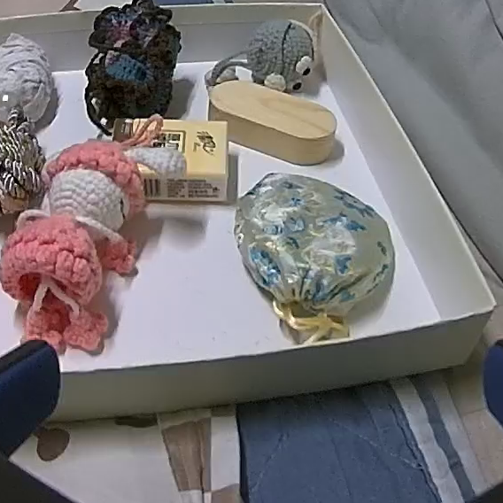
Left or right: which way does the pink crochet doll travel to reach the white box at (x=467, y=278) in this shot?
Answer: right
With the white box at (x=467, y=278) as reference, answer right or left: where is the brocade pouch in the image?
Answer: left
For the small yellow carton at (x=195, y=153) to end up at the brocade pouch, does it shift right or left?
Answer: right
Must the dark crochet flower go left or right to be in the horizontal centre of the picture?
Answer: right
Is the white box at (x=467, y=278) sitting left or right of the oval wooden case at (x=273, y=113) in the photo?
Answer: right
